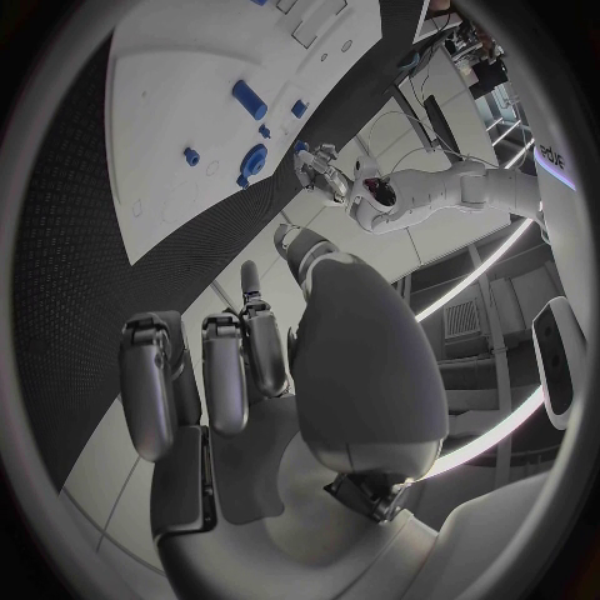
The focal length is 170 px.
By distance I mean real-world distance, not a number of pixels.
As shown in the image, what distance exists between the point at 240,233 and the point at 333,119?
1.604 ft

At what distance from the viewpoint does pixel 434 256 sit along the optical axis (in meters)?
1.181

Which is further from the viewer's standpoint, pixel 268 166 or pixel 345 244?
pixel 345 244

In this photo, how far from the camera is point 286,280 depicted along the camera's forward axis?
51.16 inches

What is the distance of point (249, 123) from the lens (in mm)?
186

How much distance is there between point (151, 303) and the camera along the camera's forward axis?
1.110 ft

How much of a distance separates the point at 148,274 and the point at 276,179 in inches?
17.58

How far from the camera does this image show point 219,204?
12.68 inches

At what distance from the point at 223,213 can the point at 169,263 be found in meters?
0.160

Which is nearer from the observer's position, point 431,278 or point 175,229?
point 175,229

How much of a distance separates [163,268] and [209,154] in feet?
0.753

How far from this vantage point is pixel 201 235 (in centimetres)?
36.0

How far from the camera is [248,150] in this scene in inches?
9.64

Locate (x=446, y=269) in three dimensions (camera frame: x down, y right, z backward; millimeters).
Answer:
(-409, 2590, -2177)

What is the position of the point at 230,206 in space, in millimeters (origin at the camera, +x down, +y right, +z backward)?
(-187, -164, -385)

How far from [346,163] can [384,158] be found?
1.023ft

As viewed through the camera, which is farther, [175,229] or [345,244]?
[345,244]

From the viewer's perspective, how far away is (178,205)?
7.72 inches

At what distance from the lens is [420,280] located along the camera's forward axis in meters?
2.402

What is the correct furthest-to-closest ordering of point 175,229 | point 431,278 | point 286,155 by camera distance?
1. point 431,278
2. point 286,155
3. point 175,229

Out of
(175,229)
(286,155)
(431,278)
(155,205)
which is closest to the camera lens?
(155,205)

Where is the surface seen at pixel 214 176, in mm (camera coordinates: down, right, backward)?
(-157, -129, -224)

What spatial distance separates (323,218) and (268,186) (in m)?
0.989
